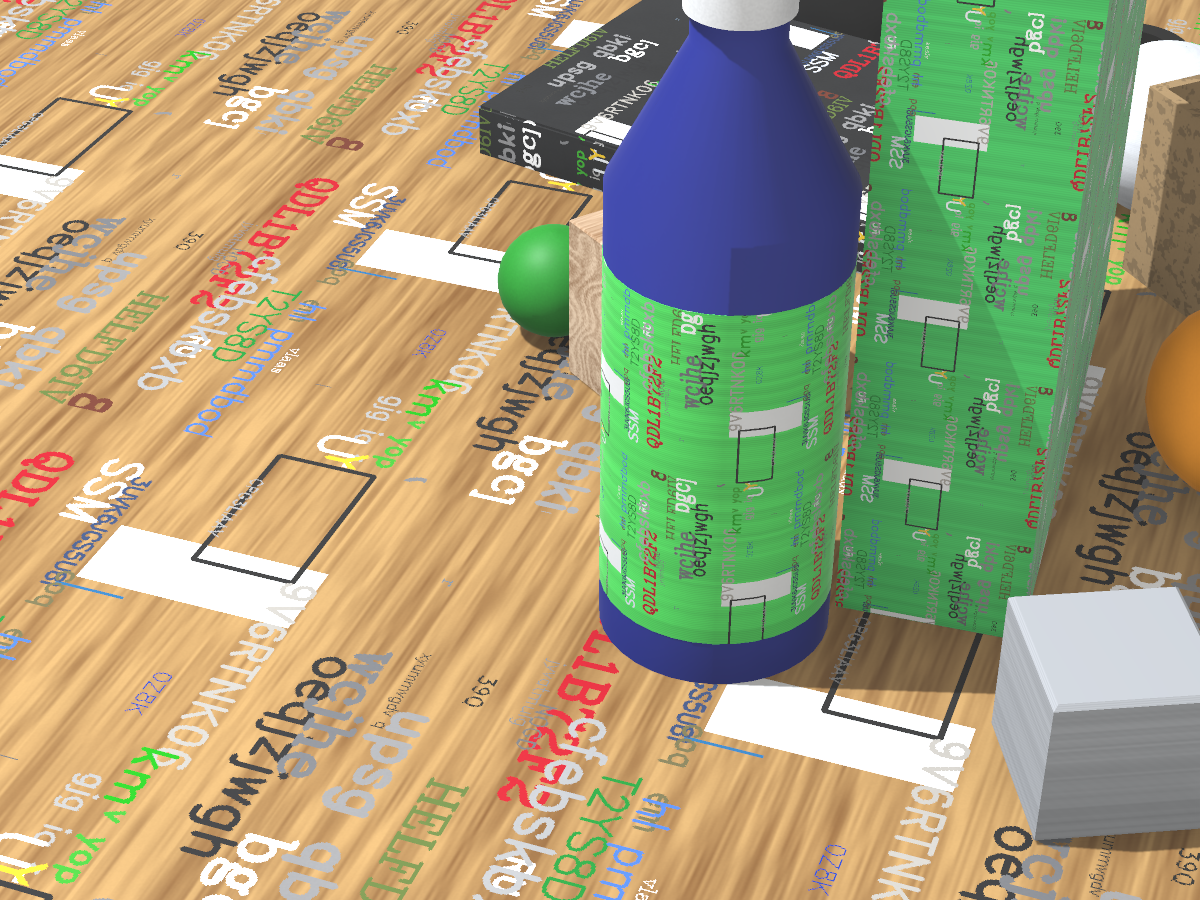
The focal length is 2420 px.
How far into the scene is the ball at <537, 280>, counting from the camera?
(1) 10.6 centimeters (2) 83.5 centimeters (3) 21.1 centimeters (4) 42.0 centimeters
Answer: 2
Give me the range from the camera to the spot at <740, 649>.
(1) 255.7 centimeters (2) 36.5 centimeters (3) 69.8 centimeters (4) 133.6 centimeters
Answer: 3
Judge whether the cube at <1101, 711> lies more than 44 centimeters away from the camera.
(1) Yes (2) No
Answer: 1
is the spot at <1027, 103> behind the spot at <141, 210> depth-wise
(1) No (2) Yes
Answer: 1
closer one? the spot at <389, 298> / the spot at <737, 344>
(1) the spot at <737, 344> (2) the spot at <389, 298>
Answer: 1
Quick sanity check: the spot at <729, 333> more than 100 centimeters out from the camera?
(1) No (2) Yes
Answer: 1
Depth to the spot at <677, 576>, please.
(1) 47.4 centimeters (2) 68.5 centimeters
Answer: 2
